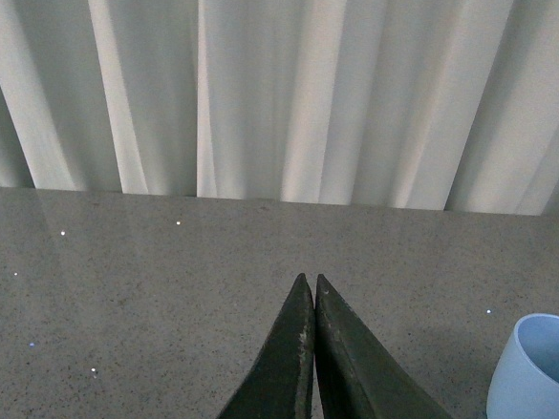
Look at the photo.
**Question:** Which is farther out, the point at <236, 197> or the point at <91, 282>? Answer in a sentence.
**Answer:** The point at <236, 197> is further away.

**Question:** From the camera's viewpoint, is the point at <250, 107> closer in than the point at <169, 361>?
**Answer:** Nope

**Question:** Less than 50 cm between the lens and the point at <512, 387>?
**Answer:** Yep

